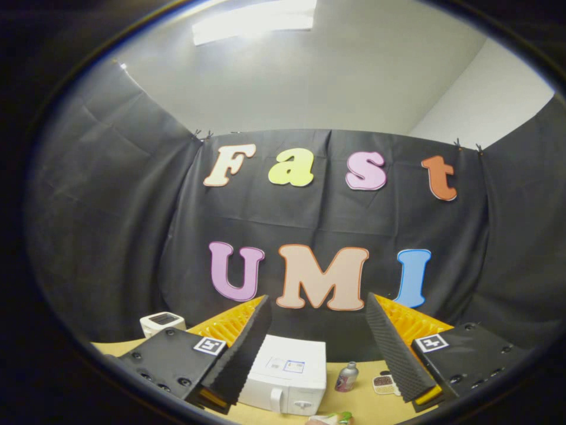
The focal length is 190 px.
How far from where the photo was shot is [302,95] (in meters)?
1.713

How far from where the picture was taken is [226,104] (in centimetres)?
194.0

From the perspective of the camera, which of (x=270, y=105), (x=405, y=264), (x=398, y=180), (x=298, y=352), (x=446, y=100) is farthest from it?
(x=270, y=105)

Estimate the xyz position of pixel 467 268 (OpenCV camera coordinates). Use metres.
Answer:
(0.811, 0.288, 0.530)

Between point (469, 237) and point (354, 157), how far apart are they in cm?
72.6

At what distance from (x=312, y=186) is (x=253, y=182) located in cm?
30.0

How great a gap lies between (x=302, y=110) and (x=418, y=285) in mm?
2196

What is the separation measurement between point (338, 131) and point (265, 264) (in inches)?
34.93

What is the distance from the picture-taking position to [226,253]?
874mm

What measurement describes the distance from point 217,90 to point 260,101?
22.87 inches

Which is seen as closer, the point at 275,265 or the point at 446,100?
the point at 275,265

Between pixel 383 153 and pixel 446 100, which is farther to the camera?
pixel 446 100

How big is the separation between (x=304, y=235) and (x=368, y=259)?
284mm

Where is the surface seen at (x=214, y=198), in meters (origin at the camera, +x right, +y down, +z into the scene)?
(-0.372, -0.090, 1.003)

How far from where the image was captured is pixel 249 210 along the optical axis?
2.965 feet

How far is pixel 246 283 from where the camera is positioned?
79.9 cm

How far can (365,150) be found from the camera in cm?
87.6

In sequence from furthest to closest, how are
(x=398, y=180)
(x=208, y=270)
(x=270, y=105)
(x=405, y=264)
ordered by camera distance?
(x=270, y=105)
(x=208, y=270)
(x=398, y=180)
(x=405, y=264)

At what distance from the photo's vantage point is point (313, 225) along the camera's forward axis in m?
0.786

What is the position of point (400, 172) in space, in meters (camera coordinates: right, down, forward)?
(0.542, -0.227, 0.775)

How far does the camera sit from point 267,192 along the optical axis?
35.90 inches

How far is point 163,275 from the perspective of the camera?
0.916 metres
